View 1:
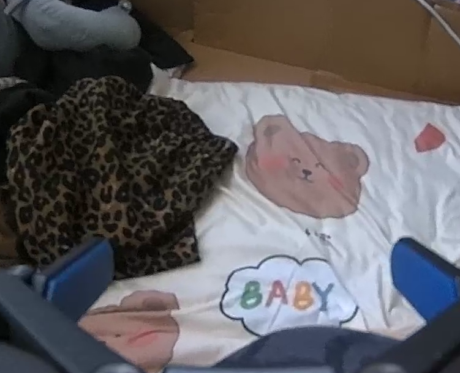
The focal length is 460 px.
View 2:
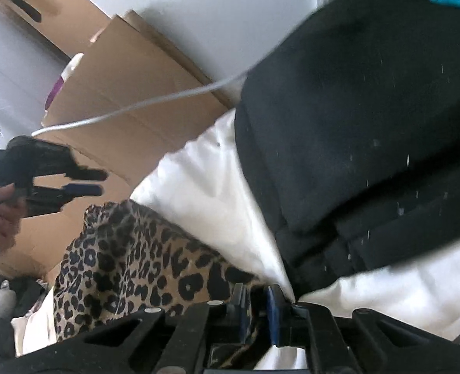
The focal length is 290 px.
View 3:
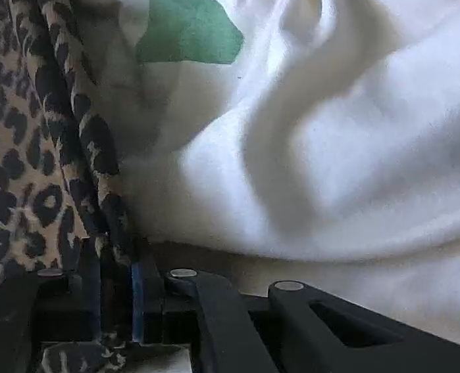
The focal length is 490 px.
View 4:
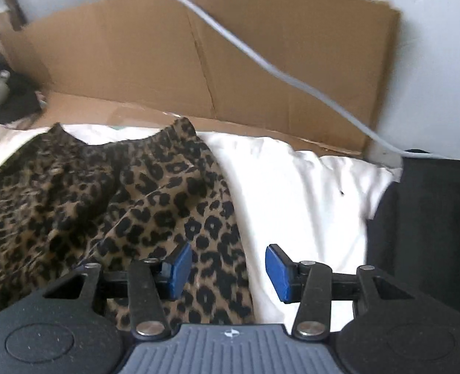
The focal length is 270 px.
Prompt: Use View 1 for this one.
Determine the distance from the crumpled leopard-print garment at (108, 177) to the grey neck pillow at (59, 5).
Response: 37.0 cm

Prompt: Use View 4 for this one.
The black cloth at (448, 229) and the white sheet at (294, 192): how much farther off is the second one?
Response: 9.2 cm

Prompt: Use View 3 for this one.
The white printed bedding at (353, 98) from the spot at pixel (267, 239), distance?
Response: 4.8 cm

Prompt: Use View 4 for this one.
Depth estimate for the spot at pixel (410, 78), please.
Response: 23.3 cm

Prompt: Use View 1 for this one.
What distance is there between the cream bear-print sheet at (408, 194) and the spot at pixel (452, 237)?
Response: 10.8 cm

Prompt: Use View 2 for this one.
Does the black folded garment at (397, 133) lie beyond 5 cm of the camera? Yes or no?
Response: Yes

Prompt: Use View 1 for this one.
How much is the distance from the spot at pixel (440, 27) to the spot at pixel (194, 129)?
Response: 49.4 cm

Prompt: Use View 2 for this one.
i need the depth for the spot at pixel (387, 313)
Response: 12.6 cm

